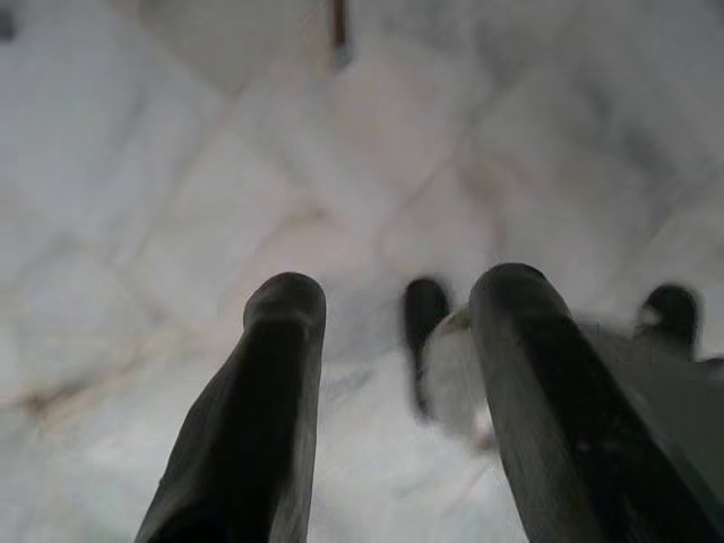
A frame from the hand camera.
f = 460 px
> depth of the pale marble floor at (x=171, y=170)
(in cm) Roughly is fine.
approx. 61cm
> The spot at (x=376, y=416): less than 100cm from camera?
yes
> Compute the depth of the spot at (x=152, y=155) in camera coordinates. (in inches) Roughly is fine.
approx. 24in
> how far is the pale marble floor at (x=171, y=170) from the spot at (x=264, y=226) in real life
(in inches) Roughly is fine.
approx. 6in
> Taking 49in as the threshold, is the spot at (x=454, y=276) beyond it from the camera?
no
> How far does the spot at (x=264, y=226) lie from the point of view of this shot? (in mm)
approx. 611mm
